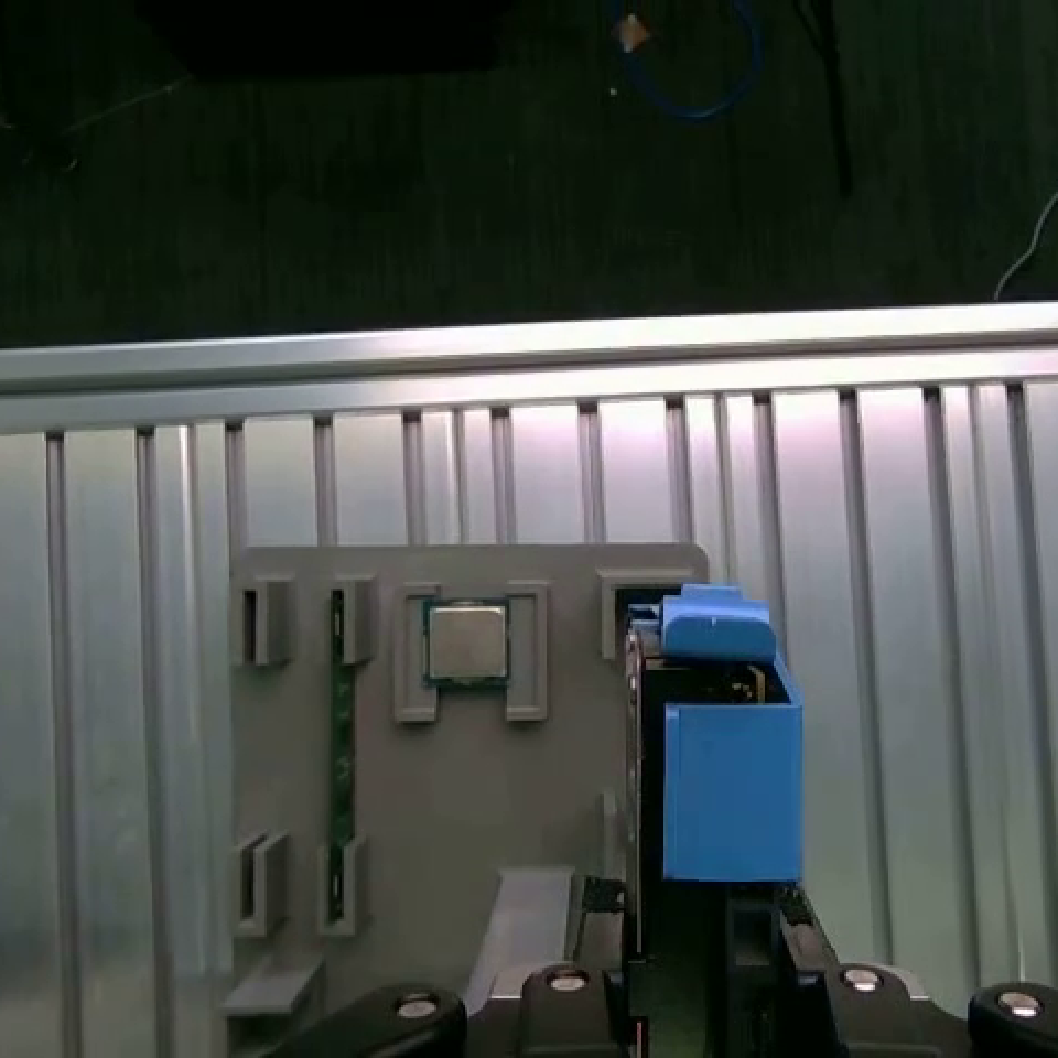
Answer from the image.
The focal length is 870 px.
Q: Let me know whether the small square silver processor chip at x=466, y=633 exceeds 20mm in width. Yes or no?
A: yes
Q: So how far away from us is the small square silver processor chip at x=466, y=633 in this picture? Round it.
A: approx. 14in
